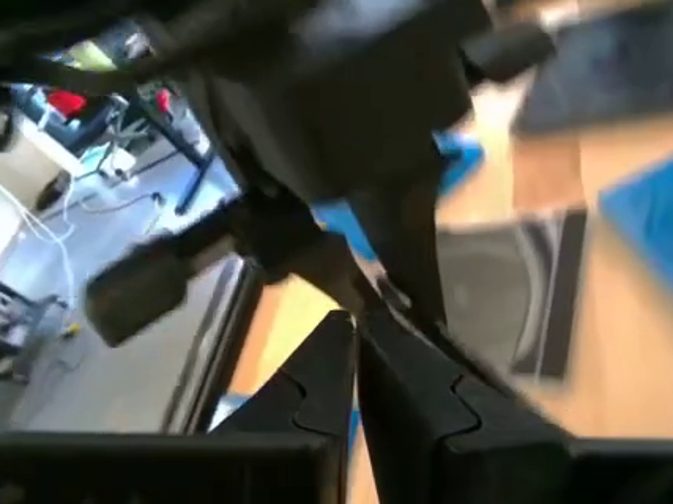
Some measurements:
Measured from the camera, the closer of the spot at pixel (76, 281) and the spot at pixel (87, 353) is the spot at pixel (87, 353).
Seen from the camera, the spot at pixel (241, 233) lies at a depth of 0.5 feet.
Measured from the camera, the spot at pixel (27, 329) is 9.9 feet away.
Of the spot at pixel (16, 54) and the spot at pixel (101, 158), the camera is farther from the spot at pixel (101, 158).
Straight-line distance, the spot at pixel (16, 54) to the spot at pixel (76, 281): 11.9 feet.
